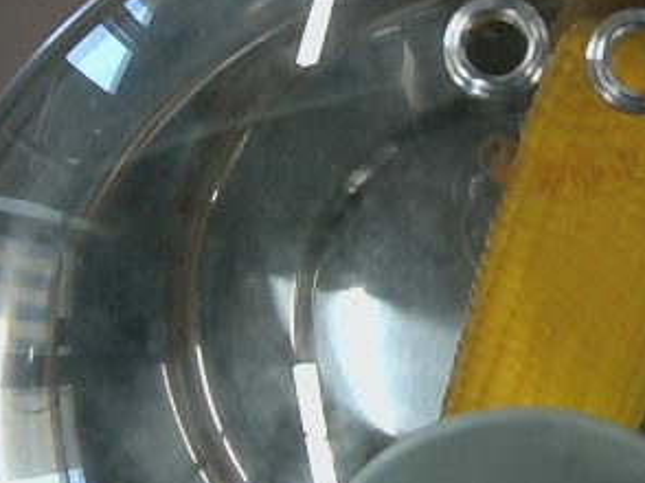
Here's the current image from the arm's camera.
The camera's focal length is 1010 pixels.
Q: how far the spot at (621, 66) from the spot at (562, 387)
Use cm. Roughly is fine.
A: Estimated: 8 cm.
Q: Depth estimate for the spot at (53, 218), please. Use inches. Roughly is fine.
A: Close to 9 in.
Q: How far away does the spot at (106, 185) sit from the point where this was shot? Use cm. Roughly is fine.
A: Estimated at 23 cm.
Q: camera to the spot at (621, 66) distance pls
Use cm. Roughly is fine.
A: Estimated at 22 cm.
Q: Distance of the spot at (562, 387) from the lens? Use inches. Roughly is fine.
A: Its depth is about 9 in.
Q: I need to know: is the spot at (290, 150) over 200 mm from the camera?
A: yes
